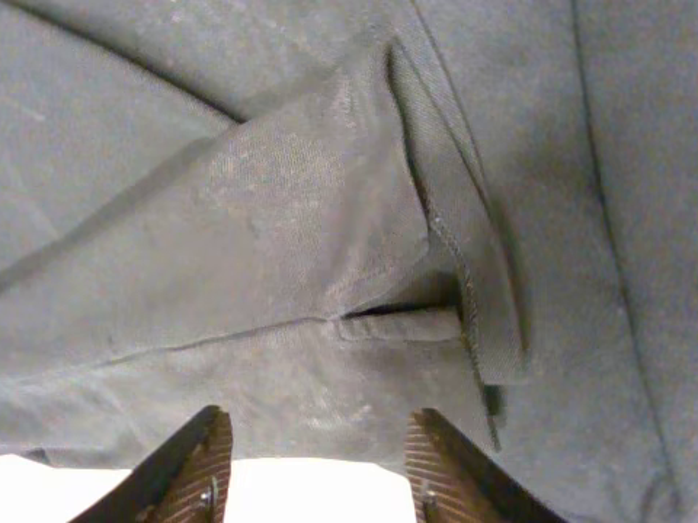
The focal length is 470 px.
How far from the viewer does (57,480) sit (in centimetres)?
30.0

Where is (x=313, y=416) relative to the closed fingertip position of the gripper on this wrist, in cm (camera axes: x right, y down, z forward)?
(-1.0, 3.9, 12.8)

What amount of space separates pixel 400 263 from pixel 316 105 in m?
0.066

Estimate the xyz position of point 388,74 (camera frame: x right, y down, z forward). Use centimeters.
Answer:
(1.3, -6.3, 15.9)

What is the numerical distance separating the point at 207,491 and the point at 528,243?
0.427 ft

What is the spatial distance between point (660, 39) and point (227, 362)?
0.203 m

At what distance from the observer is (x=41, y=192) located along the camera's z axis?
0.213 metres

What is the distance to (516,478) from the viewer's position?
0.656ft

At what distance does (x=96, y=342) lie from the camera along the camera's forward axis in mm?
242

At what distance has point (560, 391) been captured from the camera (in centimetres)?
18.2

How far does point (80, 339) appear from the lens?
0.243m

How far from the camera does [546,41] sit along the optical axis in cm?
14.4

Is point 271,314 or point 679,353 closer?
point 679,353

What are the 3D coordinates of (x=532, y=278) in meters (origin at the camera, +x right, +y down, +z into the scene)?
(0.064, 0.006, 0.170)

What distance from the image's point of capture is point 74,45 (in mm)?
182

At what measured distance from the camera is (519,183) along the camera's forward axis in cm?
16.0

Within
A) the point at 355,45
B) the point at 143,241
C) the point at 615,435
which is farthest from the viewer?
the point at 143,241

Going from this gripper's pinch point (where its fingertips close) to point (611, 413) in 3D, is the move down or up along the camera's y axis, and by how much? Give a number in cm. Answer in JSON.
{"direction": "down", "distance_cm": 2.1}

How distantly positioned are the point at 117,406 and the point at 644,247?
0.261m

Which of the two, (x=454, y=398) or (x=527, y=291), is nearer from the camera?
(x=527, y=291)

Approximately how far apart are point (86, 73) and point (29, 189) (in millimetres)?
69

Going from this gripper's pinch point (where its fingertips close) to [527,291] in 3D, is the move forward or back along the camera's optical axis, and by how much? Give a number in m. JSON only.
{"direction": "forward", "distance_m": 0.077}

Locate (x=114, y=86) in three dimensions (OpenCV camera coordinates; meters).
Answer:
(-0.095, -0.071, 0.184)

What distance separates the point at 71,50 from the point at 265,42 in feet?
0.280

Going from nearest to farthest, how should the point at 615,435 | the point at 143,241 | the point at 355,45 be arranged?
1. the point at 355,45
2. the point at 615,435
3. the point at 143,241

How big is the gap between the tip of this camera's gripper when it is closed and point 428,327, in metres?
0.099

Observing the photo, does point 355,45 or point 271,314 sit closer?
point 355,45
